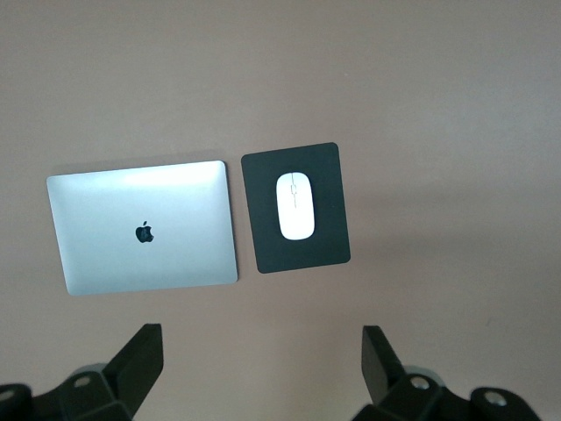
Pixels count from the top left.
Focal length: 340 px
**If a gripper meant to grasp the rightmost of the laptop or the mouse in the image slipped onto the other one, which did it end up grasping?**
the laptop

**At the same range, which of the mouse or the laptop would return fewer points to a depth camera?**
the mouse

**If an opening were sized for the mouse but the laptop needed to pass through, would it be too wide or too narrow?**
too narrow

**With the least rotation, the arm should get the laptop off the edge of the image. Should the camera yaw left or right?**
right

